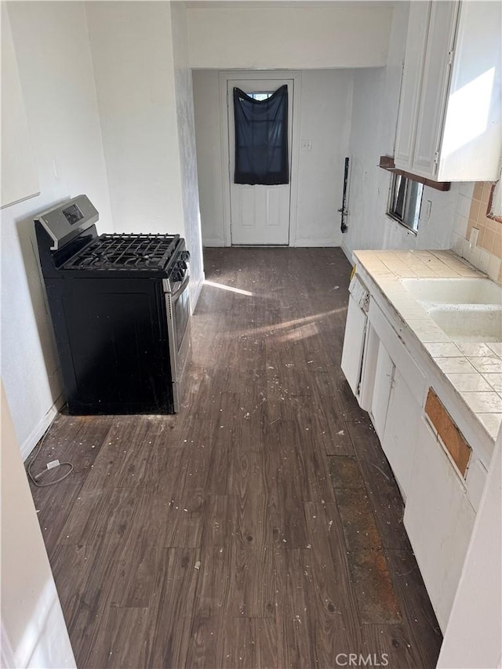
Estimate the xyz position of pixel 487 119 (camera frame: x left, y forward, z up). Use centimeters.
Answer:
(-110, 211, 100)

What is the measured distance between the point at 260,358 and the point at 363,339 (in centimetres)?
108

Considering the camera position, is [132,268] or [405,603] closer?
[405,603]

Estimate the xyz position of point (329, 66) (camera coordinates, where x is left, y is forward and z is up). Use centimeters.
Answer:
(-74, 429, 254)

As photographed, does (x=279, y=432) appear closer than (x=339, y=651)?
No

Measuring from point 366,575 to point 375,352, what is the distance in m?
1.08

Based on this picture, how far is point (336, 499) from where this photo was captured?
215 cm

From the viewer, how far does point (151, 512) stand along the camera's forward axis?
208 cm

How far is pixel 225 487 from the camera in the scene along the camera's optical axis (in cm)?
222

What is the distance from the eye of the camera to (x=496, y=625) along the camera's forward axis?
889 millimetres

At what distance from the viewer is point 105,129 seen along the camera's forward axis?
3557 millimetres

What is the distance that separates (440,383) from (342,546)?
0.86 meters

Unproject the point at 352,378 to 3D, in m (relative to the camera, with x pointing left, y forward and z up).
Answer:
(-0.62, 2.77, -0.27)

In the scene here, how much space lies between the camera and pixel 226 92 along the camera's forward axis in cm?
566

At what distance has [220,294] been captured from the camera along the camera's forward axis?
4.72 m

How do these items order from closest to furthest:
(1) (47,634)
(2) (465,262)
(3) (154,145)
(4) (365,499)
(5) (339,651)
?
(1) (47,634) < (5) (339,651) < (4) (365,499) < (2) (465,262) < (3) (154,145)

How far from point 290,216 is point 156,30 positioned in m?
3.26

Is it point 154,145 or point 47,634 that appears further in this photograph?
point 154,145

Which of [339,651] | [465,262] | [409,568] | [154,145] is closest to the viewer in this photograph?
[339,651]

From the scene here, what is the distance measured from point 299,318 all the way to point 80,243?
6.76ft

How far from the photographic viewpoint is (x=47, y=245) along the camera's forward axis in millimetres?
2387

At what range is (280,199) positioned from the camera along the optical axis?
618 cm

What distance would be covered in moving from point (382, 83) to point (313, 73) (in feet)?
5.06
